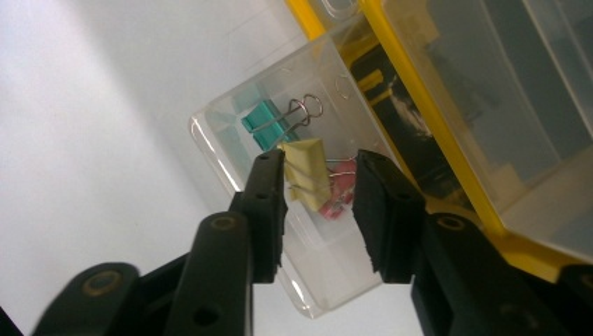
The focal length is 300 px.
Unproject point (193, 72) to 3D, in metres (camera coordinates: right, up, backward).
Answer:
(-0.080, 0.076, -0.237)

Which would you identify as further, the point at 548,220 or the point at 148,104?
the point at 148,104

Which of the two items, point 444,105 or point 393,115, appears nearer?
point 444,105

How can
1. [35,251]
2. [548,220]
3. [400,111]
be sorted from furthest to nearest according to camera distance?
[35,251] > [400,111] > [548,220]

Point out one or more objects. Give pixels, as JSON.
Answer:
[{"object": "yellow binder clip", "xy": [308, 171]}]

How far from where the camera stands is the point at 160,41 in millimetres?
234

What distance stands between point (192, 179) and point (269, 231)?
0.599 ft

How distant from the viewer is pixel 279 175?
9.9 centimetres

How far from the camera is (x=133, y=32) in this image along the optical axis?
0.233 m

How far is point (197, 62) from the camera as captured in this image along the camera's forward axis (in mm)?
237

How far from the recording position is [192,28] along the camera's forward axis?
234mm

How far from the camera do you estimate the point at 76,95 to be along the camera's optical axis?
0.235 m

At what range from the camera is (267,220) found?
7.9cm

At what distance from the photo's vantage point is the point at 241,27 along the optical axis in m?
0.235

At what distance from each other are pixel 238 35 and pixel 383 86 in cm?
11.8

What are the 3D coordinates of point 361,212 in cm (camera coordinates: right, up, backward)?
(2.2, -1.4, -10.1)

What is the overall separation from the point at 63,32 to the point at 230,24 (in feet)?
0.417

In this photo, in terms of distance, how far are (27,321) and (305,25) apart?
32.5cm
